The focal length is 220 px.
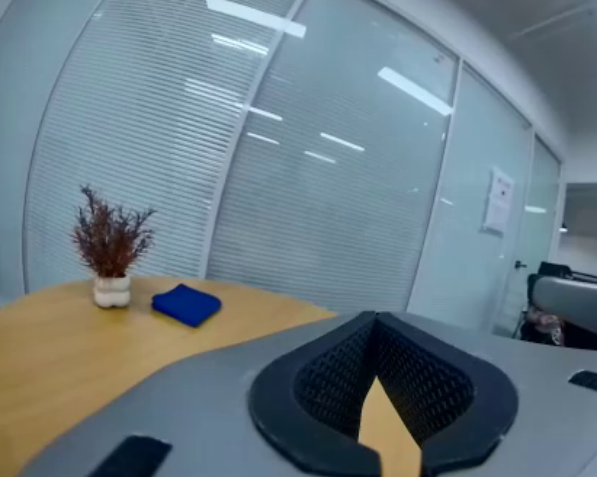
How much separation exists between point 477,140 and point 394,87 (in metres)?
0.711

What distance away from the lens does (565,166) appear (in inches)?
47.30

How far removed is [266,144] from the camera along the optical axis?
892 mm

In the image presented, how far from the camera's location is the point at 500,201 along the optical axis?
114.2cm

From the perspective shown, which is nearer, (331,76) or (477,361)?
(477,361)

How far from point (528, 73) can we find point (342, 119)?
2.103 meters

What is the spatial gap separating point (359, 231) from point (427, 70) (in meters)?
1.046

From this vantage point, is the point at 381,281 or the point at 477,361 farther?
the point at 381,281

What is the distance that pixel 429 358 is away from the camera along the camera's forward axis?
6.8cm

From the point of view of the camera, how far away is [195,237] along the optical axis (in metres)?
0.930

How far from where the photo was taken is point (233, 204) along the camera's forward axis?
925mm

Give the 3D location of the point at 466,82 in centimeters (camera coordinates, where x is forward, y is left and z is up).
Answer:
(93.0, -105.5, 104.0)

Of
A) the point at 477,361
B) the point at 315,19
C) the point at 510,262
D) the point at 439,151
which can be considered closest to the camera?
the point at 477,361

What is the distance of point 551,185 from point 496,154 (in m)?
1.198

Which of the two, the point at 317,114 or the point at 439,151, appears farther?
the point at 439,151

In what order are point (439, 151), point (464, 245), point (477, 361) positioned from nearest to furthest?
point (477, 361)
point (439, 151)
point (464, 245)

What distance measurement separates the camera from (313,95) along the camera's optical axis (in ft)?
2.843

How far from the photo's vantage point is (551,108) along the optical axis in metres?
1.038

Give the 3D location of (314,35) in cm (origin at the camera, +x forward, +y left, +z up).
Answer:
(80.1, -0.8, 95.2)

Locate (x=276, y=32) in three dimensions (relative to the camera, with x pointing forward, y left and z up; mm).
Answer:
(780, 169, 917)

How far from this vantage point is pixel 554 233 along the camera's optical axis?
1373 mm

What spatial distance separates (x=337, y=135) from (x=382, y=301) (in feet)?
2.912

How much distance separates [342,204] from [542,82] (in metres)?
2.613
